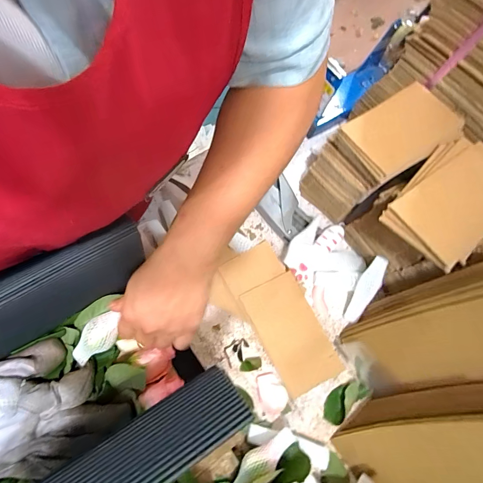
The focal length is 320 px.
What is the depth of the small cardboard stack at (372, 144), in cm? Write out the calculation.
Endpoints: (307, 201), (444, 103)
Real size ≈ 23.6 cm
Apparent size = √((444 - 307)² + (201 - 103)²) = 168 px
Distance from the camera = focal length × real size / apparent size = 320 × 23.6 / 168 = 45.0 cm
